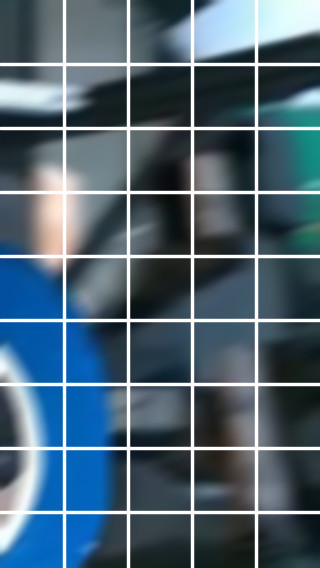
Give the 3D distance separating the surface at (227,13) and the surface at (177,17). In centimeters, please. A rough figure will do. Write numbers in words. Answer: twenty-five centimetres
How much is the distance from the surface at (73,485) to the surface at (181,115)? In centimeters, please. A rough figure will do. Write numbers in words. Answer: fifty centimetres
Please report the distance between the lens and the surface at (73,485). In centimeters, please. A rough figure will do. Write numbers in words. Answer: ten centimetres
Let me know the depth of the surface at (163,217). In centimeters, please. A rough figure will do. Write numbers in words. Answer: twenty-two centimetres
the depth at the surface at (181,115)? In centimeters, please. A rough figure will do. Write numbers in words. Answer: fifty-seven centimetres
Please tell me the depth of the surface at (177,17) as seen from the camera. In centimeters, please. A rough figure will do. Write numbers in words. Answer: three hundred thirty centimetres
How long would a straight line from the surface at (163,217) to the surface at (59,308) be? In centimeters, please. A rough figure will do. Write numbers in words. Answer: thirteen centimetres
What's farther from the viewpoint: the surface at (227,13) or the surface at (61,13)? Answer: the surface at (227,13)
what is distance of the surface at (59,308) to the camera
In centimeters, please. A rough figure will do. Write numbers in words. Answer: nine centimetres
